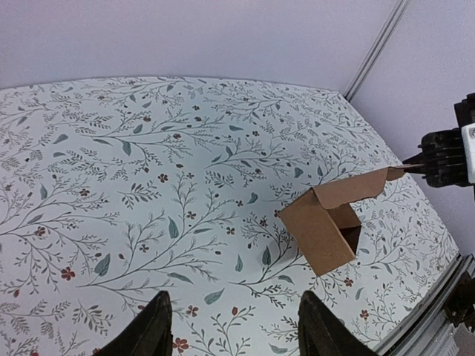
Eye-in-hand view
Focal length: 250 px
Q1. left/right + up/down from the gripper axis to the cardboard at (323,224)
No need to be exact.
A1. right 10cm, then down 7cm

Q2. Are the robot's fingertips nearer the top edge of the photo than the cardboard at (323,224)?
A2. no

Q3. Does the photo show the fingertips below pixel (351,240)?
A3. yes

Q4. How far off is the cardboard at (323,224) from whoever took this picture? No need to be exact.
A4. 26cm

